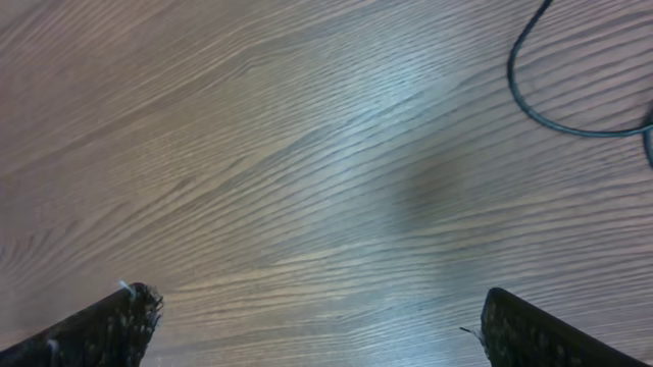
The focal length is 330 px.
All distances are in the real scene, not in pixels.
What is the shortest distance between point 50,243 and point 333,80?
43.5 centimetres

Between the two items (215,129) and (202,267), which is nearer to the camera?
(215,129)

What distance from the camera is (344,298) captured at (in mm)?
346

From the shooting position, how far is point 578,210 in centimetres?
28.1

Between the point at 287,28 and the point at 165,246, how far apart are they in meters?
0.283

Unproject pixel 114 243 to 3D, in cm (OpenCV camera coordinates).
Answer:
(-26.3, 7.7, 41.3)

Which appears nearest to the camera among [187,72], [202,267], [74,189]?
[187,72]

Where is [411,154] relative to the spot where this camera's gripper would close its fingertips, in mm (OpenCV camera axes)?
(82, -60, 215)

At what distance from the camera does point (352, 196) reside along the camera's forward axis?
0.329 metres

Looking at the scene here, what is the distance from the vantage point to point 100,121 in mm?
394

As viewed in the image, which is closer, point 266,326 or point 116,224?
point 266,326

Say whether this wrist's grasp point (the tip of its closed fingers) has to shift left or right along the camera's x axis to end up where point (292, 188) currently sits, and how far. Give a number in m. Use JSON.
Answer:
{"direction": "left", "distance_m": 0.032}

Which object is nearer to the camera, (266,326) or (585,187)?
(585,187)

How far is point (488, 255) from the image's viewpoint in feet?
1.000

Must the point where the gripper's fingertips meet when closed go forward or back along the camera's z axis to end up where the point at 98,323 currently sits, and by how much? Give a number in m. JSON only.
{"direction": "back", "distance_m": 0.026}

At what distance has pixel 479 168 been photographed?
0.974 feet

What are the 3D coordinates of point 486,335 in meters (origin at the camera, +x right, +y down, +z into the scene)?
(0.046, 0.044, 0.093)

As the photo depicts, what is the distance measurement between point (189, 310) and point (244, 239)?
0.406ft

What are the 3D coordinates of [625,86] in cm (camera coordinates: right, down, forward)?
(24.0, -7.6, 26.1)

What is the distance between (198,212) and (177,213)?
2.9 centimetres

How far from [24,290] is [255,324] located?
0.357m

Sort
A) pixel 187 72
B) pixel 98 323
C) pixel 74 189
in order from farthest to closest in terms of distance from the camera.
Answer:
pixel 74 189 > pixel 187 72 > pixel 98 323

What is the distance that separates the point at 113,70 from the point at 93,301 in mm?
300

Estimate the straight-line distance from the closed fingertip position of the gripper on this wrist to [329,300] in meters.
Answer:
0.272

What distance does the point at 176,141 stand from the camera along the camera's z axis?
1.218ft

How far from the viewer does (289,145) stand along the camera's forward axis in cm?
33.8

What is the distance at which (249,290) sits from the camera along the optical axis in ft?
1.225
